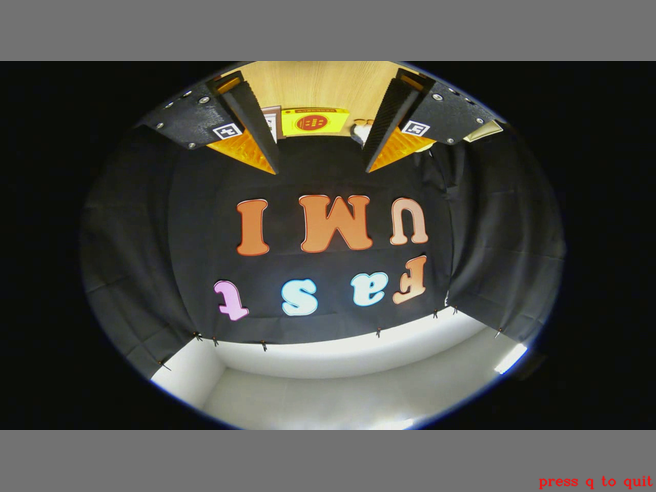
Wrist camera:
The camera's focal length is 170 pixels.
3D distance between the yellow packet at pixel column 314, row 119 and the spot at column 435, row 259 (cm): 120.7
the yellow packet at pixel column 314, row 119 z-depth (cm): 49.0
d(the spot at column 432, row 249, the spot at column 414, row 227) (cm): 26.8
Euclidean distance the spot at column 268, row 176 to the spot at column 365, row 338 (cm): 131.9
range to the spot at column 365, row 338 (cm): 96.6
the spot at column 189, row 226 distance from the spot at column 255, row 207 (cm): 40.2
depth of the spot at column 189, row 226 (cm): 68.4
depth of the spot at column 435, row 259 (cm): 100.4
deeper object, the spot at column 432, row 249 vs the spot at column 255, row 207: spot at column 432, row 249
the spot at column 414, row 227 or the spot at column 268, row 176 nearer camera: spot at column 268, row 176
